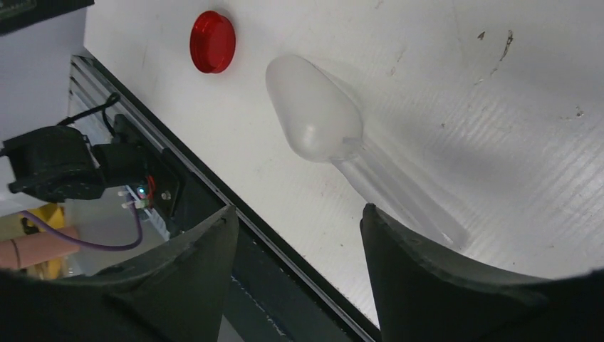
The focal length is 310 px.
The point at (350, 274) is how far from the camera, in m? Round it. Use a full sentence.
The z-distance from the camera to the point at (350, 274) is 0.28 meters.
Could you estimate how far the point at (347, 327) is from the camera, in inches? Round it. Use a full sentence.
Seen from the camera, the point at (347, 327) lies at a depth of 11 inches.
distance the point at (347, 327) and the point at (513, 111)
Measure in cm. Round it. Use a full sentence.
A straight line from the point at (347, 327) to the point at (513, 111) would be 23 centimeters long.
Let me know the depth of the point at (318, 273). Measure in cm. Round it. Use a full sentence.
The z-distance from the camera to the point at (318, 273) is 30 centimeters.
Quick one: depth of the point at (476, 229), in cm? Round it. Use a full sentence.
From where the picture was taken, the point at (476, 229) is about 21 centimeters away.
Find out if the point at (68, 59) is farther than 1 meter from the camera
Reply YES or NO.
NO.
